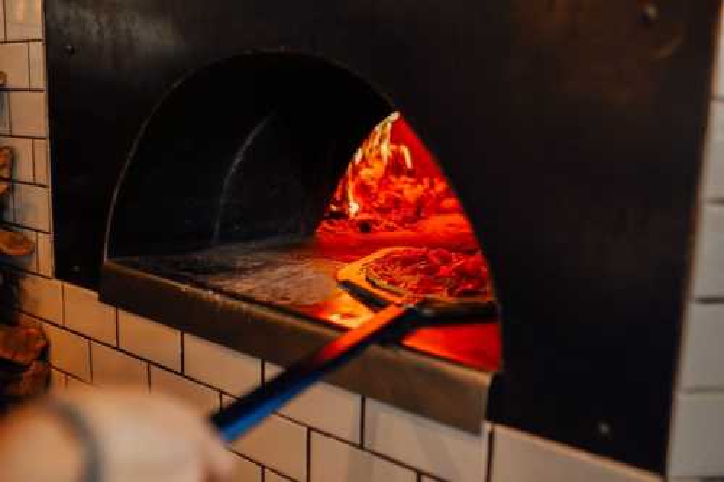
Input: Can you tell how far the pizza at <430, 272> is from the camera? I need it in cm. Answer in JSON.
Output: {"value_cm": 184.8}
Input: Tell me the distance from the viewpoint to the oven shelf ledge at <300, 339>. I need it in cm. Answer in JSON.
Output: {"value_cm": 166.3}
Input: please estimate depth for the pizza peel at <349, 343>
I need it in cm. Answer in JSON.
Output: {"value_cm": 137.0}
